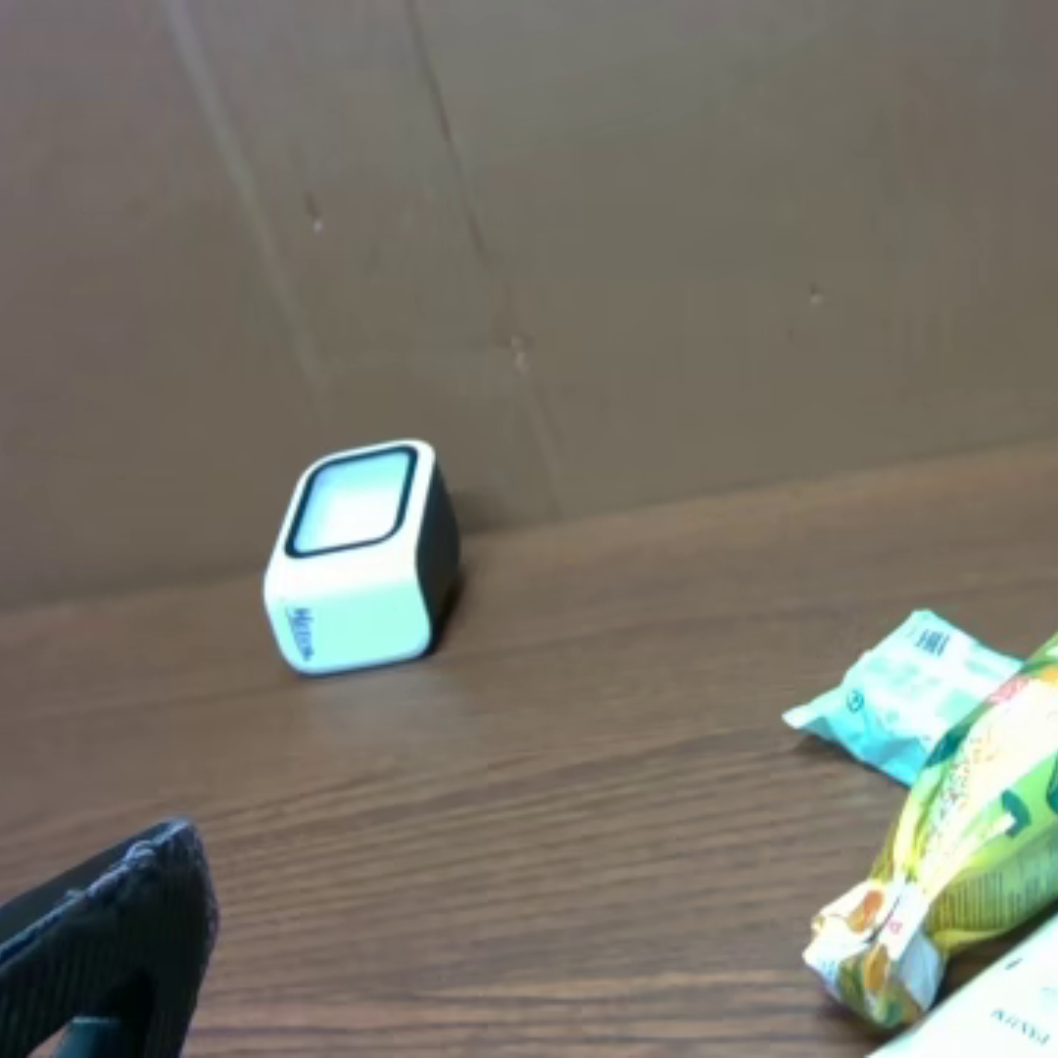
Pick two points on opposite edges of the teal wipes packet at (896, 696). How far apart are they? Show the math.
Physical size ≈ 7.0 cm
Endpoints: (846, 750), (959, 631)
Size in the image = √((959 - 846)² + (750 - 631)²) = 164 px
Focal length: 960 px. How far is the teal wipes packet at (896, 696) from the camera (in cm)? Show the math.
Distance from the camera = focal length × physical size / size in the image = 960 × 7.0 / 164 = 41.0 cm
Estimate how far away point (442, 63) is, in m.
0.561
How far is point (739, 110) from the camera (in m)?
0.554
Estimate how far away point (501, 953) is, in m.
0.331
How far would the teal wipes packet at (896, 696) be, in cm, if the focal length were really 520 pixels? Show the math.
Distance from the camera = focal length × physical size / size in the image = 520 × 7.0 / 164 = 22.2 cm
